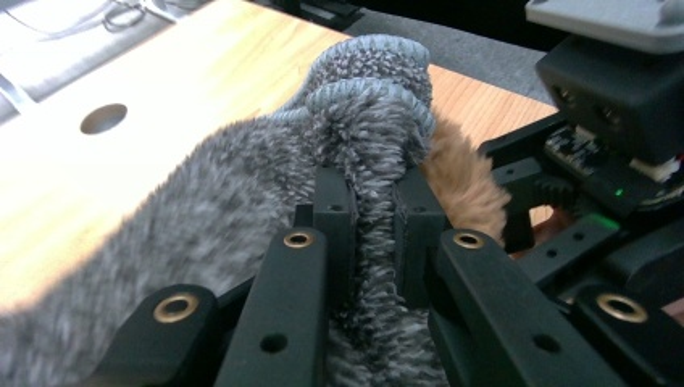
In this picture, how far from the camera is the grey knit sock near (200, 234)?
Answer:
10.7 cm
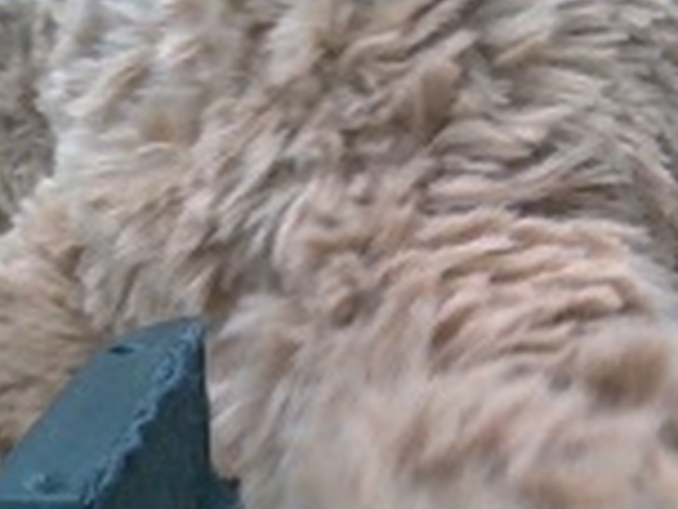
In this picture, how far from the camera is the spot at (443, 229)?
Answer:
8.6 cm
